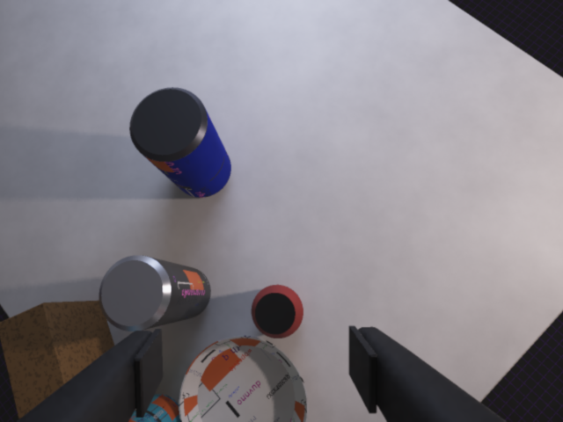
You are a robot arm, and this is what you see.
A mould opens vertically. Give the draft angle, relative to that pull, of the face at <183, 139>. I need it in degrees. 90
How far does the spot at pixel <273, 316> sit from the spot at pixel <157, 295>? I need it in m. 0.09
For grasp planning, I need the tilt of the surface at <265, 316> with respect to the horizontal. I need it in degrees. 0
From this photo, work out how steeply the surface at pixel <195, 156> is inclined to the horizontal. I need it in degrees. 90
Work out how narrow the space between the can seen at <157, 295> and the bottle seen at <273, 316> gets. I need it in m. 0.05
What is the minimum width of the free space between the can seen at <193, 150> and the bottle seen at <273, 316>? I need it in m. 0.12
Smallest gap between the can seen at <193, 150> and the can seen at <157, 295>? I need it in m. 0.08
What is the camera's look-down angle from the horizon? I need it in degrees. 77
